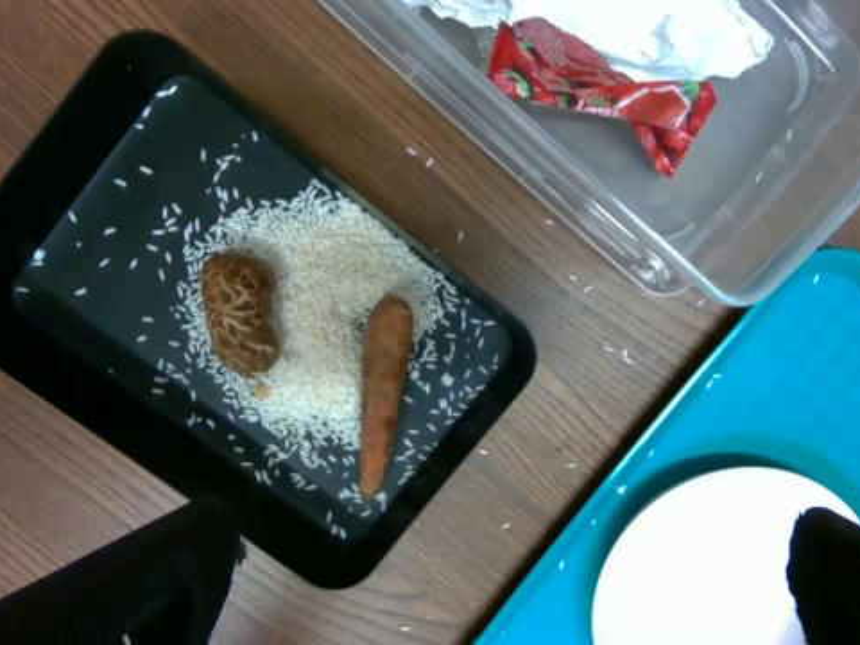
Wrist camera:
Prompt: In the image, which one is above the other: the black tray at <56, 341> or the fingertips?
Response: the black tray at <56, 341>

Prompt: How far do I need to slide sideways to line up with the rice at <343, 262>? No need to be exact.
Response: left 4 in

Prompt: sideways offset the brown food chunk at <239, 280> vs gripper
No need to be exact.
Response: left 6 in

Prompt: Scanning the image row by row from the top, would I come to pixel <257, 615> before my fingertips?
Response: no

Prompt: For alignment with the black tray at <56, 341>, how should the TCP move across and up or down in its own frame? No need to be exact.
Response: left 10 in, then down 3 in

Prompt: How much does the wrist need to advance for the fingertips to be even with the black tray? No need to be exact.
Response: around 9 in

